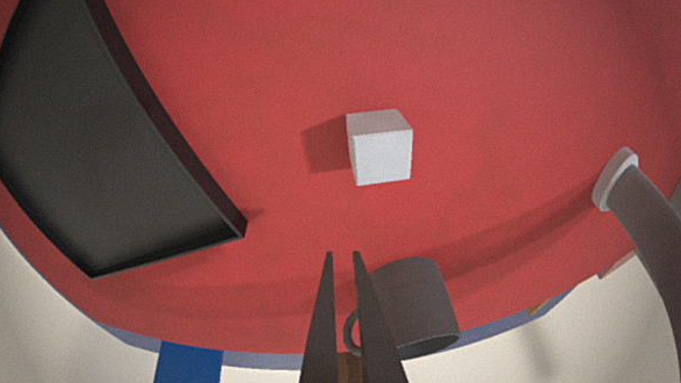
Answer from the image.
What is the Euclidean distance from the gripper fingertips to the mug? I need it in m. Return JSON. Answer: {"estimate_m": 0.113}
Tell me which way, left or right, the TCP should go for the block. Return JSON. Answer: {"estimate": "right"}
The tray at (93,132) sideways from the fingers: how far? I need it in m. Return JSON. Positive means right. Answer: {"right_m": -0.169}
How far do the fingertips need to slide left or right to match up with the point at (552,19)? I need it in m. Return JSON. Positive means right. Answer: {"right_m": 0.137}
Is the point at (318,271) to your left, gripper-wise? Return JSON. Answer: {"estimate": true}
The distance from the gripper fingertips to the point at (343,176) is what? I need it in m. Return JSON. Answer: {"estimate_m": 0.059}
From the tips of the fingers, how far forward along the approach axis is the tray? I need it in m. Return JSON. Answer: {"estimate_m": 0.050}
